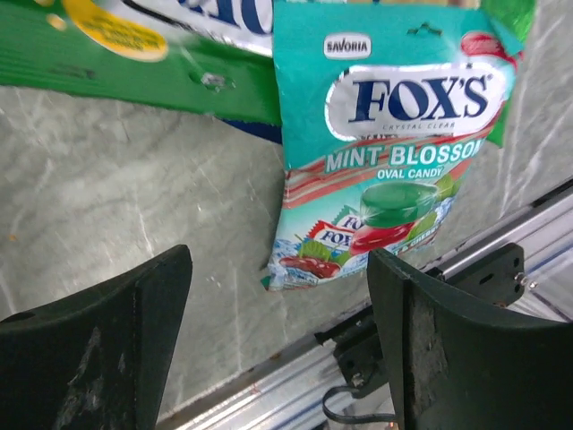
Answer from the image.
Someone behind the camera has a finger on the teal snack packet at x=385, y=134. Should I tell them to slide it left or right to reach the metal rail at x=473, y=256?
Right.
Sliding the teal snack packet at x=385, y=134 away from the metal rail at x=473, y=256? Push it right or left, as the camera sees it?
Left.
If the arm drove the camera straight at either of the teal snack packet at x=385, y=134 or the metal rail at x=473, y=256 at the same speed, which would leave less time to stop before impact?
The teal snack packet.
